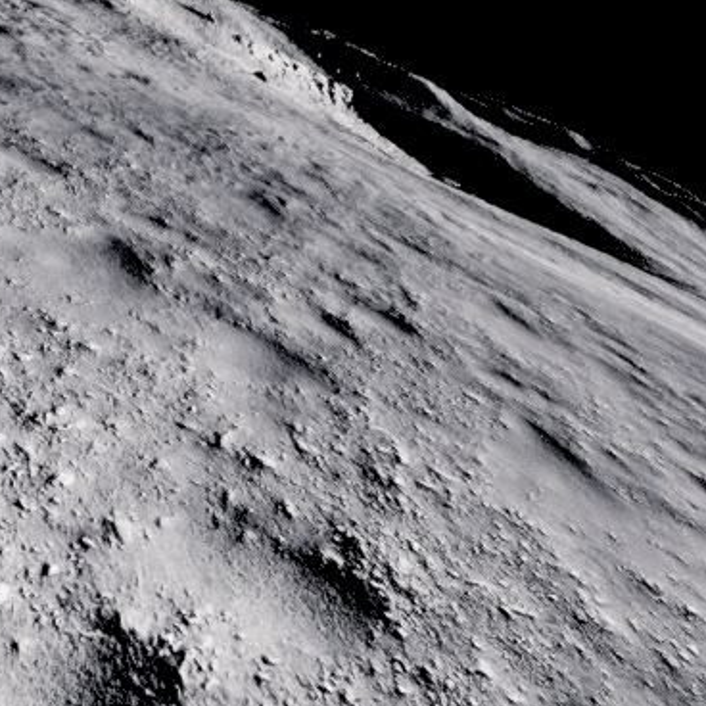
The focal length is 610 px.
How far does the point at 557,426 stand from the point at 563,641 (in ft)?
9.60

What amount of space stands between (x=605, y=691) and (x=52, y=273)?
428 cm

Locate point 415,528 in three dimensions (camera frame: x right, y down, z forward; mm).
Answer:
(367, 974, 3574)

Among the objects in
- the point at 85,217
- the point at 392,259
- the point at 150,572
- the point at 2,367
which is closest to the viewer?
the point at 150,572

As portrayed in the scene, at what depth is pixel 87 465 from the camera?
300cm

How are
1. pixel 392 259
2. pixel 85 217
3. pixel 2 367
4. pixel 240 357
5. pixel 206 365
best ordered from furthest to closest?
pixel 392 259 > pixel 85 217 > pixel 240 357 > pixel 206 365 > pixel 2 367

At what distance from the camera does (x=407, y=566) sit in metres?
3.26

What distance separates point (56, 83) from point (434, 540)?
34.2 ft

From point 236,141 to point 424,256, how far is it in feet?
17.0

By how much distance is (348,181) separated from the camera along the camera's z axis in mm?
14520

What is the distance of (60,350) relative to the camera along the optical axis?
12.3 ft

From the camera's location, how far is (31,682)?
2.06 meters

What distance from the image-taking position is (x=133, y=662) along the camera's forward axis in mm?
2239

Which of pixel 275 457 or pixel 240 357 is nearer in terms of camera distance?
pixel 275 457

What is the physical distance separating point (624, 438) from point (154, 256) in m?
5.03

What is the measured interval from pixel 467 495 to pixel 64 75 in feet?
36.4

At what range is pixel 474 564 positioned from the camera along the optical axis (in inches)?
138

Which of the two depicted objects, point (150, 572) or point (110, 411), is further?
point (110, 411)

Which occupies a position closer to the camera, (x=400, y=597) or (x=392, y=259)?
(x=400, y=597)

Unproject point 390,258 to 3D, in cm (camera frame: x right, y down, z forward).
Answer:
(59, -147, 920)

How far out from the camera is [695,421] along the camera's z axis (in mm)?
8044

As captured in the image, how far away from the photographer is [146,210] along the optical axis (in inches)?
266

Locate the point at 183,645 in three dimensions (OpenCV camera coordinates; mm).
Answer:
(-593, 1028, 2372)
